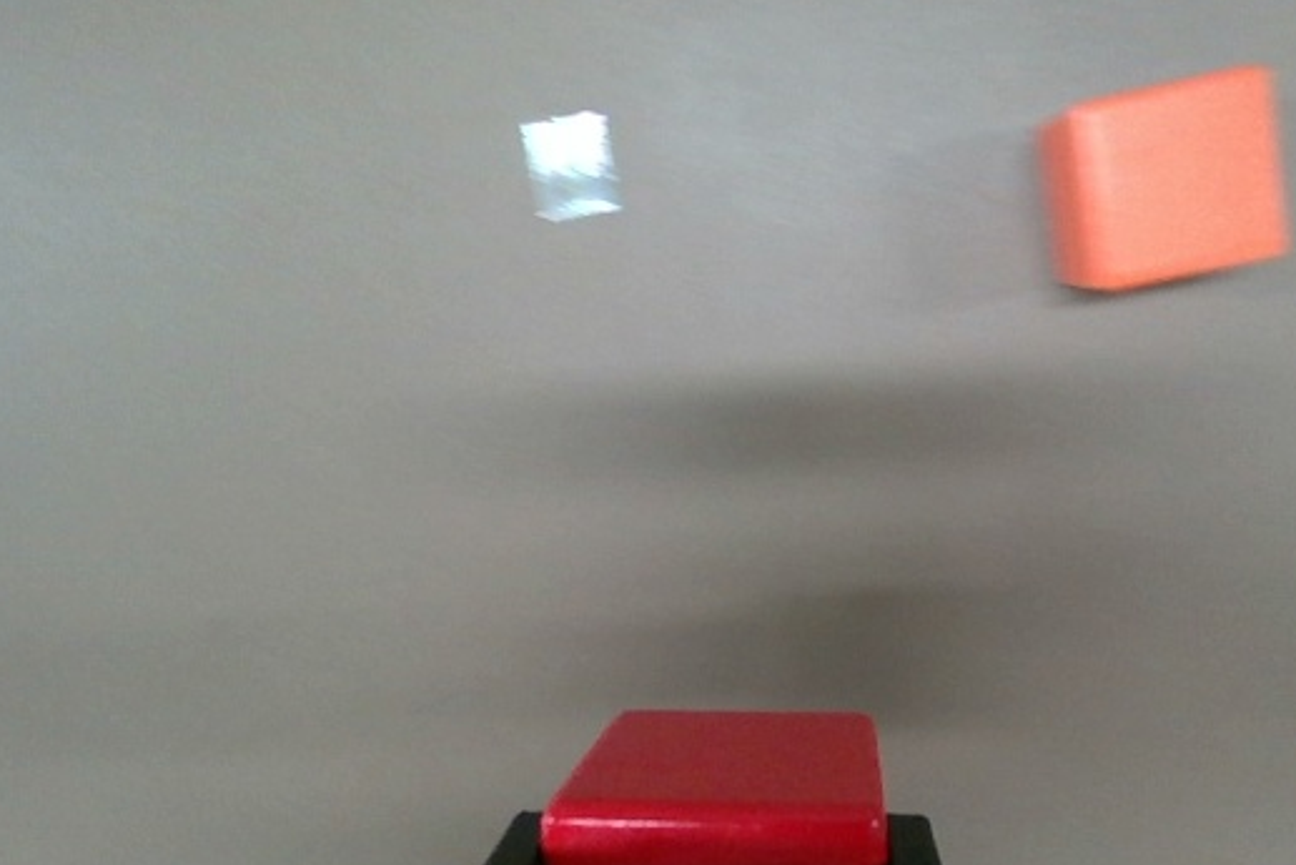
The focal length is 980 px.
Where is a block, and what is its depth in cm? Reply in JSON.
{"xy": [1164, 174], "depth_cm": 25.9}
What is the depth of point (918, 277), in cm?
31.1
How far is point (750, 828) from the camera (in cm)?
13.5
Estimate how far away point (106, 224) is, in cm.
32.1
